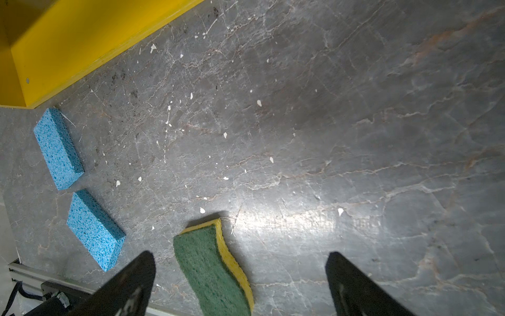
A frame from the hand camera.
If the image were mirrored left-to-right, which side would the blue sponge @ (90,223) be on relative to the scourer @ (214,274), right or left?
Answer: right
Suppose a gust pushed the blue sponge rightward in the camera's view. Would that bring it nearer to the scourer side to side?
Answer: yes
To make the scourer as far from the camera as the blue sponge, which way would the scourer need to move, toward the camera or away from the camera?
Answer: away from the camera
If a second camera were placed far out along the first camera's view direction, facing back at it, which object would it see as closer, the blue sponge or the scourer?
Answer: the blue sponge
